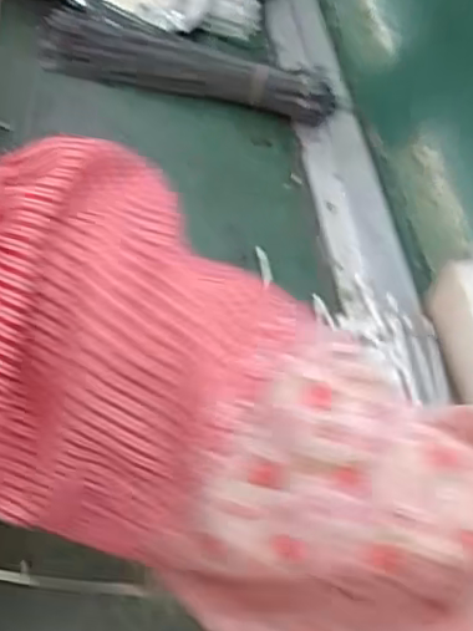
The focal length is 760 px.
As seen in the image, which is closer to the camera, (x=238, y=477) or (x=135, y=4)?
(x=238, y=477)

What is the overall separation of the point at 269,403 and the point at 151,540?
61 mm

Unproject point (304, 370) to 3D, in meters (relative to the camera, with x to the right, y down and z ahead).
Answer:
(0.018, 0.015, 0.211)

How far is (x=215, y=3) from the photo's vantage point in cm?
59.6

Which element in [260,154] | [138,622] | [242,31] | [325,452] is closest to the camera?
[325,452]

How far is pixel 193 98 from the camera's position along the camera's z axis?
0.543m

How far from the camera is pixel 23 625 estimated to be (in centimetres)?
30.4

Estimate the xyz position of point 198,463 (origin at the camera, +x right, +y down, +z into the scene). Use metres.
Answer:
(-0.011, 0.040, 0.205)

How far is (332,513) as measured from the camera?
0.195 metres

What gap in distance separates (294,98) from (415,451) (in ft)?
1.230

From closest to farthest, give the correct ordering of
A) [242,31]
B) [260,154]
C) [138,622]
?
[138,622]
[260,154]
[242,31]

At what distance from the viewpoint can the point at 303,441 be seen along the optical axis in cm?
20.2

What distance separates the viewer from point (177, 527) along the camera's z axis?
217mm

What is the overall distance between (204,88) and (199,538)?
397 millimetres

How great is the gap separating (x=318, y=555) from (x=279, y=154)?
362 millimetres

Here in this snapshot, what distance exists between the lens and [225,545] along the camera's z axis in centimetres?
20.5

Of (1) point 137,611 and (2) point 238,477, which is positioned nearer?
(2) point 238,477

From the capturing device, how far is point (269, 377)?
8.22 inches

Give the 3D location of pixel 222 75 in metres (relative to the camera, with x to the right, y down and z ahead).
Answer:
(-0.011, -0.169, 0.530)

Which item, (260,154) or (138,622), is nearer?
(138,622)

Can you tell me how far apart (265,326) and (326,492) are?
48 millimetres

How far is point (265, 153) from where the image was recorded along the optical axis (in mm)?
521

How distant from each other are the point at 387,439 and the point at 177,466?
2.23 inches
